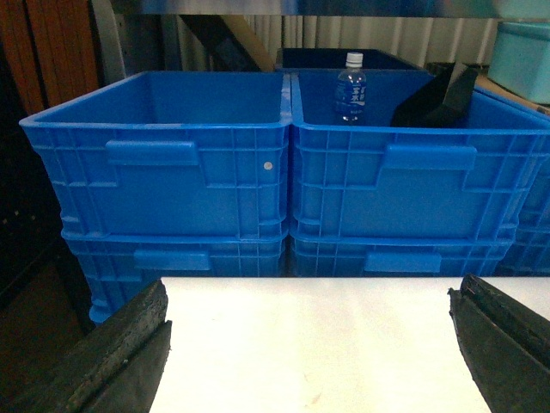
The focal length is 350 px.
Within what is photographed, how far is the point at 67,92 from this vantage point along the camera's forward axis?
0.759m

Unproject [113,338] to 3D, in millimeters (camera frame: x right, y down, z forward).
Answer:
(-38, 28, 76)

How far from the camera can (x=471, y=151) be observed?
39.1 cm

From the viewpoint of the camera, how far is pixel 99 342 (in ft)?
0.250

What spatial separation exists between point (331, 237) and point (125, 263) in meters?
0.291

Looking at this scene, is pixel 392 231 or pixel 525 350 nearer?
pixel 525 350

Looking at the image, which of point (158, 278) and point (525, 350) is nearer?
point (525, 350)

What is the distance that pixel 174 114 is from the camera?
30.50 inches

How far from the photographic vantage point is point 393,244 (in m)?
0.466

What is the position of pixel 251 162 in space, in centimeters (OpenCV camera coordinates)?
(-3.8, -6.0, 41.1)

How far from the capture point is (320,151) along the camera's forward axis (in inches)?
15.94

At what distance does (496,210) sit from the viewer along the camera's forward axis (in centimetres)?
44.8

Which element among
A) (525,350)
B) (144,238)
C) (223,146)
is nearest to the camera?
(525,350)

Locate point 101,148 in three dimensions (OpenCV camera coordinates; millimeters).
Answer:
(-208, -74, 396)

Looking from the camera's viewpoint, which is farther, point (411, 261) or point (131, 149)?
point (411, 261)

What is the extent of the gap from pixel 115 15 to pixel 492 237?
72.8 cm

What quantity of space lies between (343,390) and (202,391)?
138 mm

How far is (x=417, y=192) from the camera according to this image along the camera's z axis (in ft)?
1.425

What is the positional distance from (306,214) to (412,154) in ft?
0.491

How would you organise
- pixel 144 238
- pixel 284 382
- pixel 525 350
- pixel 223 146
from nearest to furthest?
pixel 525 350
pixel 284 382
pixel 223 146
pixel 144 238

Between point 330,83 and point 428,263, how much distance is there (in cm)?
45.0

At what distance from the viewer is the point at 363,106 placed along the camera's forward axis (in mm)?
710

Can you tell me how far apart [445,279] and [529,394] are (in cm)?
44.3
